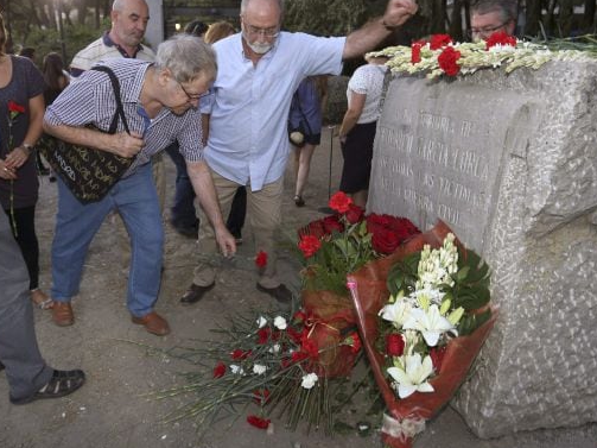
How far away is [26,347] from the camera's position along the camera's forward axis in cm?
237

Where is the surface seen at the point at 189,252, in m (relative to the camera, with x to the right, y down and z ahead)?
(-0.93, 0.24, 4.53)

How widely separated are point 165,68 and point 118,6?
1.49 m

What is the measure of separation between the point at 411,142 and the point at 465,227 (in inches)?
26.4

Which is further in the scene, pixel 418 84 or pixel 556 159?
pixel 418 84

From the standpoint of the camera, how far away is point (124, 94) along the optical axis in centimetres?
250

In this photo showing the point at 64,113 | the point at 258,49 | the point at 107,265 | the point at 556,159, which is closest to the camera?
the point at 556,159

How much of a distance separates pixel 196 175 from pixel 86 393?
125cm

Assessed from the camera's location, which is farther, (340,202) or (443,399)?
(340,202)

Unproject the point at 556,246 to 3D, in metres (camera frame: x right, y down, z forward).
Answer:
(0.99, 0.08, 2.18)

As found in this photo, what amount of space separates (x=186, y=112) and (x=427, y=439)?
1.93m

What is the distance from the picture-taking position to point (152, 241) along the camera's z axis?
295cm

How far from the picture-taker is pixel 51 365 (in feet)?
9.42

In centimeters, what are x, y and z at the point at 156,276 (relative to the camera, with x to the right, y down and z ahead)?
(-83, 30, 308)

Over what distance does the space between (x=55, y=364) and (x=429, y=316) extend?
2.05 m

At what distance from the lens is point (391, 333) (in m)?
2.12

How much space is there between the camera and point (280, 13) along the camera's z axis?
2999mm

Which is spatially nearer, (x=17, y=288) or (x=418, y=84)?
(x=17, y=288)

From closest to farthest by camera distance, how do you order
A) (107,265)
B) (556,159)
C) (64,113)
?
(556,159) < (64,113) < (107,265)

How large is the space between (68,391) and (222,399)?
2.61ft

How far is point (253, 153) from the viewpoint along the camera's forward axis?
3233 millimetres

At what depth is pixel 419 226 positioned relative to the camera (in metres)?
2.81

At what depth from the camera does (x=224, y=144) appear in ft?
10.7
